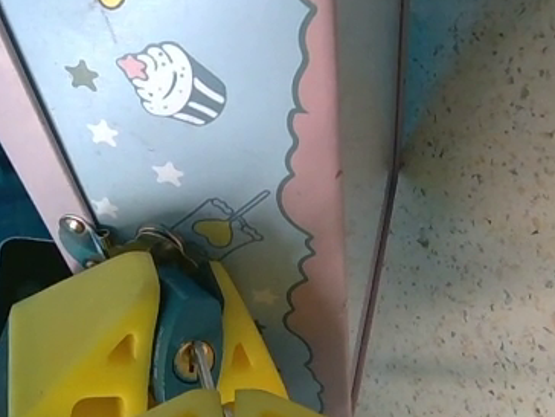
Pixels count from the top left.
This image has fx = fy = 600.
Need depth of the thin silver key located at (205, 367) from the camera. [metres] 0.12
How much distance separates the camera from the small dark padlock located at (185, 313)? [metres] 0.11
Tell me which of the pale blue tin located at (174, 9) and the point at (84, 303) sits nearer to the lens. pale blue tin located at (174, 9)
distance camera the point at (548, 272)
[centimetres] 20
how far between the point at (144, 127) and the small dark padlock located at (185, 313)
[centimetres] 4
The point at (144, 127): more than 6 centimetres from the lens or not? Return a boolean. true
